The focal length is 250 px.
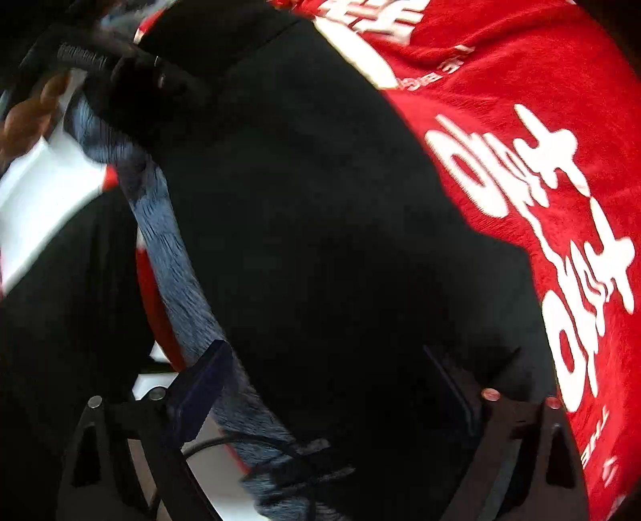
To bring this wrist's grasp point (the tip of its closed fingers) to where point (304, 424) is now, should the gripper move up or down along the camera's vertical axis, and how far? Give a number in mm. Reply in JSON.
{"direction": "down", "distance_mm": 33}

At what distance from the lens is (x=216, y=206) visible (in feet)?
0.414

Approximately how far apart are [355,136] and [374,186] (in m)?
0.039

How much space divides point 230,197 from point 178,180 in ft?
0.145

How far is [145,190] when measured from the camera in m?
0.131

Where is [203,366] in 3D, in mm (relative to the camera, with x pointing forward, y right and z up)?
(81, -45, -35)

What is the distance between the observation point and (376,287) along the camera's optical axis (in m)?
0.112

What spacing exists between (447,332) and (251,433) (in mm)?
107

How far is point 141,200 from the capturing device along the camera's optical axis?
0.131 metres

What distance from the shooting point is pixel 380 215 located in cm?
12.3

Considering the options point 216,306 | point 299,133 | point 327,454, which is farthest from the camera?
point 299,133

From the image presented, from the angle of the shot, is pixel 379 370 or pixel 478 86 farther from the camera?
pixel 478 86

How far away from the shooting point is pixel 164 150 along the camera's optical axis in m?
0.136

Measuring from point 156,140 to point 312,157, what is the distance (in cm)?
12.2

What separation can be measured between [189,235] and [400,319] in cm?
11.8

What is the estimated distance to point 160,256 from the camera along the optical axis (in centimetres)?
12.4

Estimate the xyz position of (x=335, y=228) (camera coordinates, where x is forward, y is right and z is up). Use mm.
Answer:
(121, 6, 22)

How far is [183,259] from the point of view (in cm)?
12.1

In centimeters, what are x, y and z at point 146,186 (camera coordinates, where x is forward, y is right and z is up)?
(13.2, -12.1, 5.9)

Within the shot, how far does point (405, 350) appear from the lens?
0.103m

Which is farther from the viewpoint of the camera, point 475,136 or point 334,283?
point 475,136

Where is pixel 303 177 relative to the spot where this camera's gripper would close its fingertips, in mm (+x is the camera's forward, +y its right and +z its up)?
(0, -12, 88)

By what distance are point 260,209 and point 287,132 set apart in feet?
0.184

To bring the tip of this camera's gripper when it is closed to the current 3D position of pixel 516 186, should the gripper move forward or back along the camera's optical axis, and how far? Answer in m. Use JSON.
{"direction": "forward", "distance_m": 0.065}

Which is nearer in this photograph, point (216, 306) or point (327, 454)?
point (327, 454)

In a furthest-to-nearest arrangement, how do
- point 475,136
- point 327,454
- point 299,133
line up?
1. point 475,136
2. point 299,133
3. point 327,454

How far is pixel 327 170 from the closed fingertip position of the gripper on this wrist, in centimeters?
9.3
